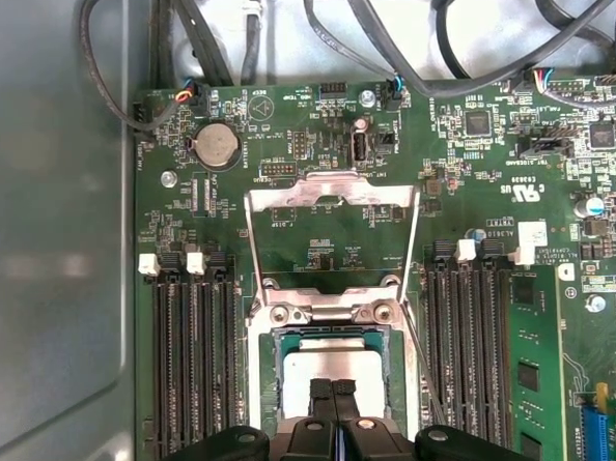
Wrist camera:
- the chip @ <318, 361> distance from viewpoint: 7 inches.
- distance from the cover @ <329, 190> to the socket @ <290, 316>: 3 inches.
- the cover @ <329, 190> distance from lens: 6 inches.
